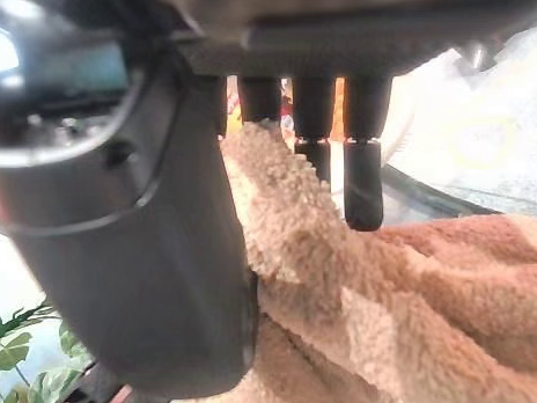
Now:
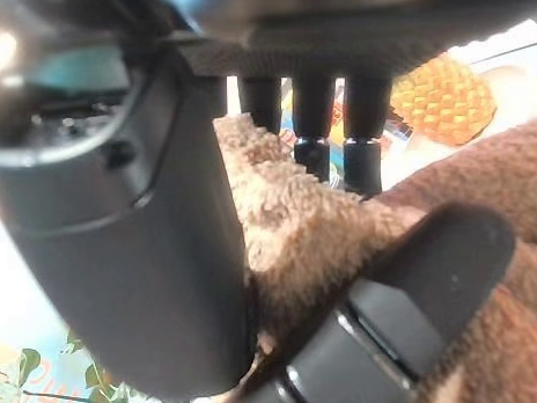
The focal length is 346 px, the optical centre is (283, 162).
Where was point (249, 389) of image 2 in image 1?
moved
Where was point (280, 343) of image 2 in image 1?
moved
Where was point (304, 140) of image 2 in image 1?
on the gripper
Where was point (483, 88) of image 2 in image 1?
hidden
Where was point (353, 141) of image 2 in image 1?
on the gripper
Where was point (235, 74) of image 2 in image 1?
on the gripper
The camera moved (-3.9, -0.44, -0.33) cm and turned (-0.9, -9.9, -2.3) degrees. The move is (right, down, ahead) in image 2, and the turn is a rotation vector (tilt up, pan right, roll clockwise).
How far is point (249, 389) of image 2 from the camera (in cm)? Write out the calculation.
Same point in image 1: it moved, so can't triangulate
Depth ≈ 7.2 cm
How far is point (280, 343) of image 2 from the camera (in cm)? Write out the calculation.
Same point in image 1: it moved, so can't triangulate
Depth ≈ 8.3 cm
